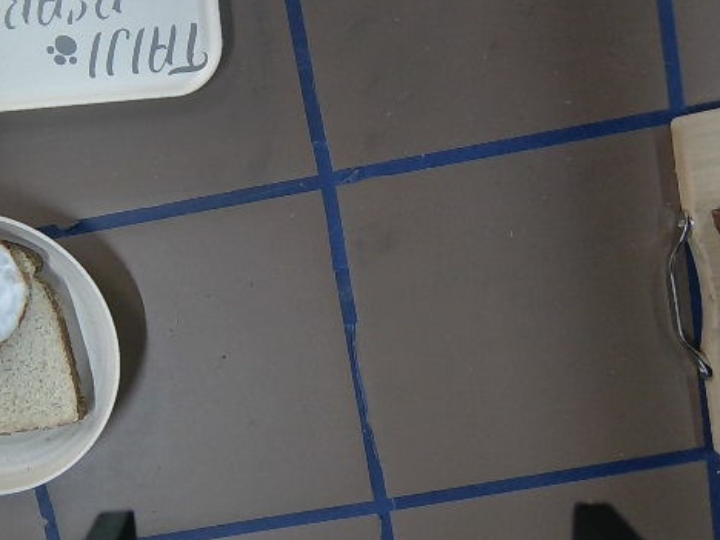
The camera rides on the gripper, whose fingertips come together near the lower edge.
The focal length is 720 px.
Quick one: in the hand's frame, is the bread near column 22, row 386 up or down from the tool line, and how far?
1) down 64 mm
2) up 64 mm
1)

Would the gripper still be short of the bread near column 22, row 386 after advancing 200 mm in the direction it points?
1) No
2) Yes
2)

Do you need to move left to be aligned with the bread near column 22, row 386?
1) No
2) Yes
2)

